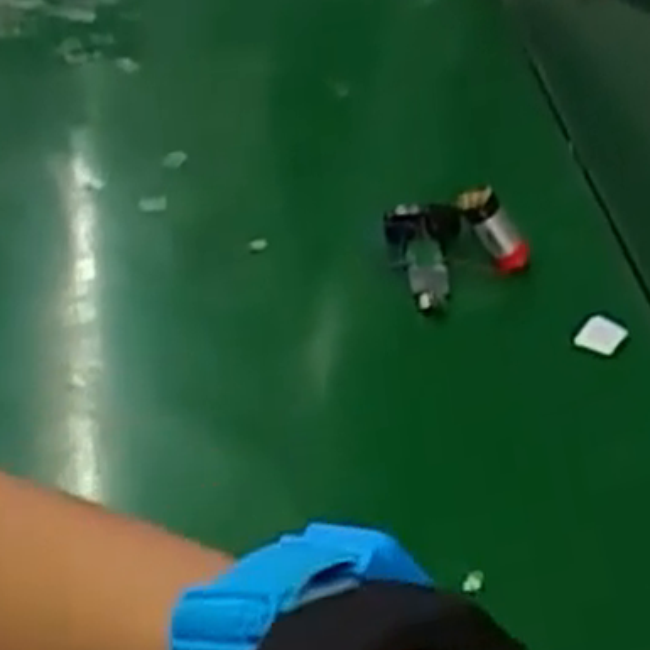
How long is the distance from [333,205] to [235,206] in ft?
0.152

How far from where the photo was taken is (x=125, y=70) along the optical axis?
0.624 metres

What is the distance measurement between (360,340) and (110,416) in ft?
0.353

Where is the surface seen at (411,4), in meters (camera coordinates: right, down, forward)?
(0.049, -0.179, 0.677)

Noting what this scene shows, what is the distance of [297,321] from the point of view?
20.77 inches

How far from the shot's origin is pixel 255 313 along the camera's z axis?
1.726 feet

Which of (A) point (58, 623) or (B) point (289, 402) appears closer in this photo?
(A) point (58, 623)

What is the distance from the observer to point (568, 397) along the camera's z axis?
20.14 inches

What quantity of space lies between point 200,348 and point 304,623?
0.295 metres

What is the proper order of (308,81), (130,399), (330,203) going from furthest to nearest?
(308,81)
(330,203)
(130,399)

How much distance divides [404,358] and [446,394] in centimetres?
2.2

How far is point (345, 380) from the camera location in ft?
1.694

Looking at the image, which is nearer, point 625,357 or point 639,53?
point 625,357

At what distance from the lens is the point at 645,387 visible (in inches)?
20.03

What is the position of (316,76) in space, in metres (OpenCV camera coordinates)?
(-0.004, -0.132, 0.651)

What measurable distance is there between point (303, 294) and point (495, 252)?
8.4 centimetres

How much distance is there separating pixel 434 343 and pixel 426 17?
234 millimetres

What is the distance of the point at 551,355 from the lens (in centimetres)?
51.7

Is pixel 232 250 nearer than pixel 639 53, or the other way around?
pixel 232 250

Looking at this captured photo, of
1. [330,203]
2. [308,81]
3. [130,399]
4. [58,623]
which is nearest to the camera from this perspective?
[58,623]

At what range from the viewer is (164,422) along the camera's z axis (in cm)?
50.3

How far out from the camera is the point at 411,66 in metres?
0.630

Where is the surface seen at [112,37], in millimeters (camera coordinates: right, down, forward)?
(-114, -153, 641)
